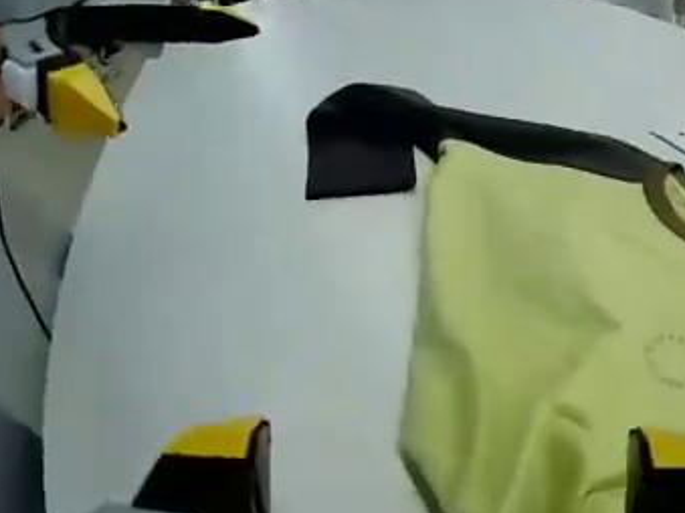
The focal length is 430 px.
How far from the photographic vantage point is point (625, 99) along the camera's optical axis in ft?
1.284

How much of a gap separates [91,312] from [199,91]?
1.457 feet

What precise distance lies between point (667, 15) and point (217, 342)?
3454 mm

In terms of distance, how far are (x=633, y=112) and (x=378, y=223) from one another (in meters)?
0.325

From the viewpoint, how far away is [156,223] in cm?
35.4

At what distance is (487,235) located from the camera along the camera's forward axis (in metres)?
0.265

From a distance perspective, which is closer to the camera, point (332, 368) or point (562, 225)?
point (332, 368)

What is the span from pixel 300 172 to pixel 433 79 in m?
0.241

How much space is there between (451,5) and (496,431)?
3.255 ft

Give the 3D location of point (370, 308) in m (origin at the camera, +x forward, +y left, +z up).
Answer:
(0.243, -0.016, -0.030)

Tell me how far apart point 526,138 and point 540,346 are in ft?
0.685

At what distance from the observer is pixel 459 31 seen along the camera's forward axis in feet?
2.164

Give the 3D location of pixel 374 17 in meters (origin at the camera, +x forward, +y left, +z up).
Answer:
(0.824, -0.049, 0.521)

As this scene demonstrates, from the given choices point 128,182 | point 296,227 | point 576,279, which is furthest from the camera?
point 128,182

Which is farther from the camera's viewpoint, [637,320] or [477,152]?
[477,152]

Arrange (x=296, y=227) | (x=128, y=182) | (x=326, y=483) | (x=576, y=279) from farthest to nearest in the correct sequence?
(x=128, y=182) → (x=296, y=227) → (x=576, y=279) → (x=326, y=483)

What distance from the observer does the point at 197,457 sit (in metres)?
0.089

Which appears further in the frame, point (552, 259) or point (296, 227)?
point (296, 227)

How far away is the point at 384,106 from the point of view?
1.226 ft

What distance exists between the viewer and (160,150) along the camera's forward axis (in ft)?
1.553

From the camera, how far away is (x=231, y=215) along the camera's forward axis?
1.117 feet

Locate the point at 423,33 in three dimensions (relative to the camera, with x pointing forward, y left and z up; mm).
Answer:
(673, -129, 398)

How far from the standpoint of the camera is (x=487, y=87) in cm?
45.0
